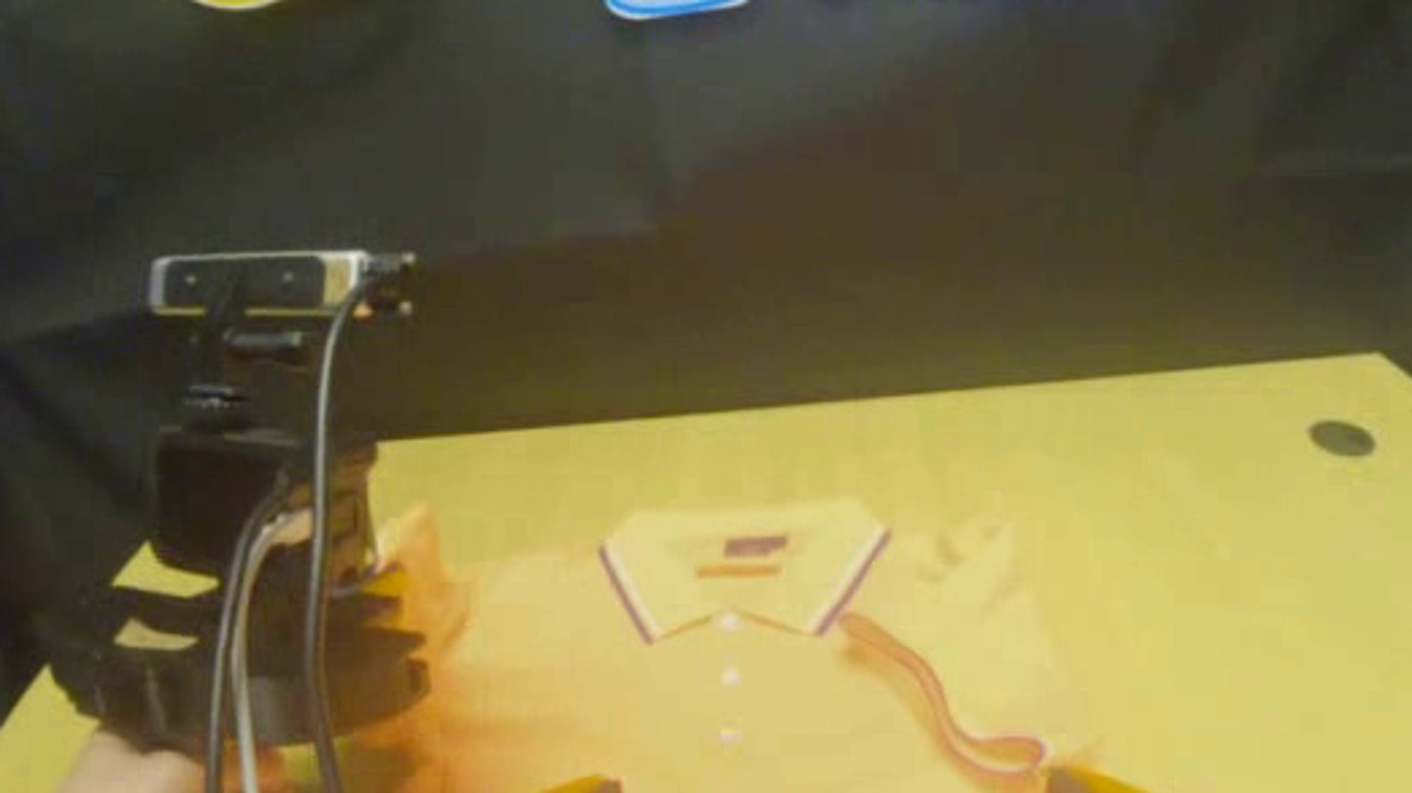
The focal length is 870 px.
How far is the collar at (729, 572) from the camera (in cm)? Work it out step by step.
Real size ≈ 15.3 cm
Edges: (613, 581), (874, 563)
Apparent size = sqrt((874 - 613)^2 + (581 - 563)^2) = 262 px
Distance from the camera = focal length * real size / apparent size = 870 * 15.3 / 262 = 50.8 cm
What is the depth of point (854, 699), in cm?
40.3
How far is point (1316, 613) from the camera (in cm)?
42.8
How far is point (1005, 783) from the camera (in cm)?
35.0
